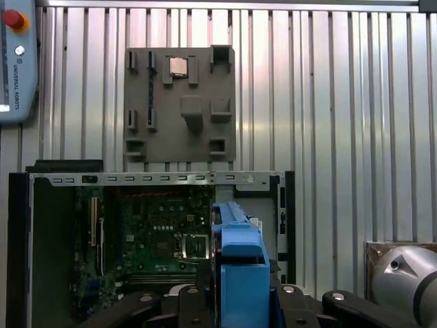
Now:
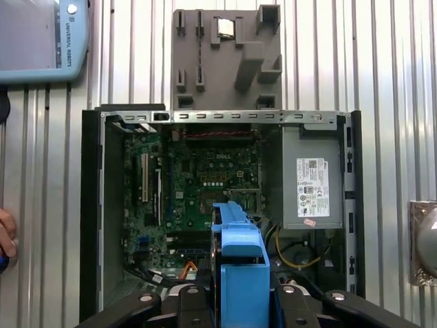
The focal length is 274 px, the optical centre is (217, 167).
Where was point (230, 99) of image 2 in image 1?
[183, 140]
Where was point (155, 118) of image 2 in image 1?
[84, 181]
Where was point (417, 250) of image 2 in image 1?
[371, 291]
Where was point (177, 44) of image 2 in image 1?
[129, 84]
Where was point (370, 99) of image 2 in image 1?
[327, 138]
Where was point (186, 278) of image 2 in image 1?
hidden
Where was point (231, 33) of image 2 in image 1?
[184, 72]
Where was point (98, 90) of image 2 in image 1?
[50, 130]
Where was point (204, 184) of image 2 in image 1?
[154, 227]
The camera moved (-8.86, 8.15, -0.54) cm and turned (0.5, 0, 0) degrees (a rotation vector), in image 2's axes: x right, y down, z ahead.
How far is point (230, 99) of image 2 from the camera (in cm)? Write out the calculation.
Match in image 1: (183, 140)
Lens distortion: small
Corrected for the turn = (183, 140) rotated by (-0.5, 0, 0) degrees = (183, 142)
Shift in x = 183 - 230 = -47 px
Pixels from centre = 183 - 217 = -34 px
Depth = (focal length · move right - pixels from centre · move ahead) / shift = (274 · (-8.86) - (-34) · (-0.54)) / (-47) = (-2427.64 - 18.36) / (-47) = -2446 / (-47) = 52.0 cm
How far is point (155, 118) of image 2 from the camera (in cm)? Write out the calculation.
Match in image 1: (84, 181)
Lens distortion: small
Corrected for the turn = (84, 181) rotated by (-0.5, 0, 0) degrees = (84, 183)
Shift in x = 84 - 155 = -71 px
Pixels from centre = 84 - 217 = -133 px
Depth = (focal length · move right - pixels from centre · move ahead) / shift = (274 · (-8.86) - (-133) · (-0.54)) / (-71) = (-2427.64 - 71.82) / (-71) = -2499.46 / (-71) = 35.2 cm
